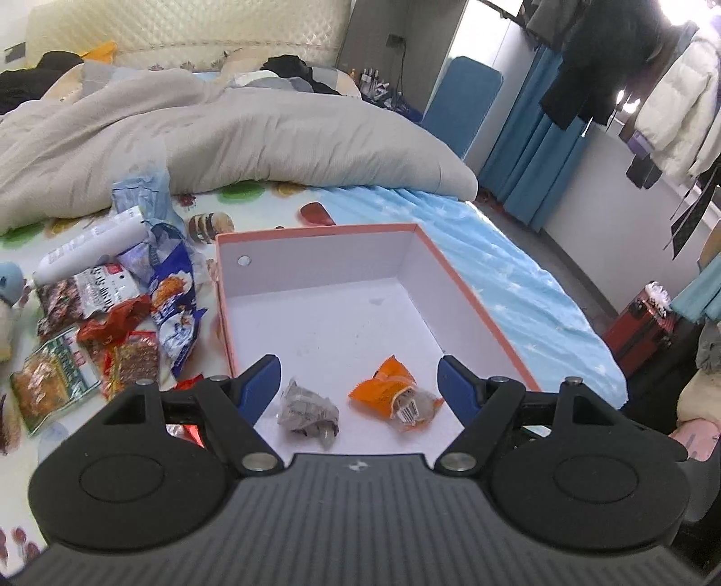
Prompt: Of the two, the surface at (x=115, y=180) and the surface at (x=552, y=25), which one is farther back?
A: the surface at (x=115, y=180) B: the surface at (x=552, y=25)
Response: B

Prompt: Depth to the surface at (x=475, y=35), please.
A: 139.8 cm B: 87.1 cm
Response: A

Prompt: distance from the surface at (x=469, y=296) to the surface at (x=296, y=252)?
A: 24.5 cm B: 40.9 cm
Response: A

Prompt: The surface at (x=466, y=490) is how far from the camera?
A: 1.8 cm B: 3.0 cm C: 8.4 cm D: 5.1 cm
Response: D

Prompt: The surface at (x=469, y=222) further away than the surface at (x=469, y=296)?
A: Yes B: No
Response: A

